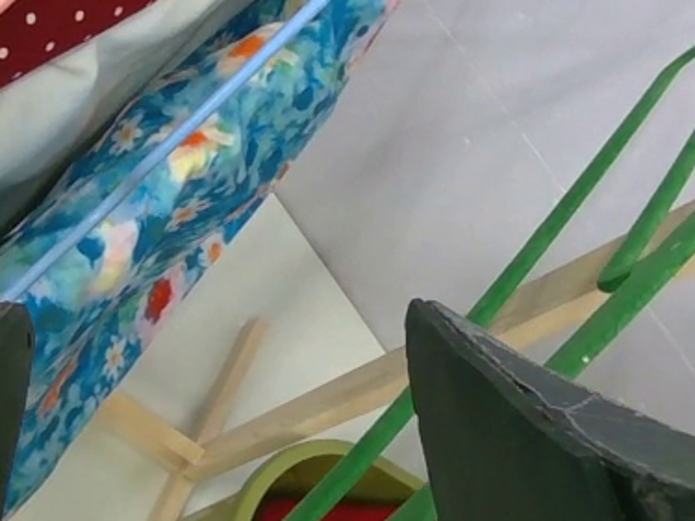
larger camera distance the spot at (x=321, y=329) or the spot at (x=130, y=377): the spot at (x=321, y=329)
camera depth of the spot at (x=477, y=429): 11 cm
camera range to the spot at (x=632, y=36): 52 cm
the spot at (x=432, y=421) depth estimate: 14 cm
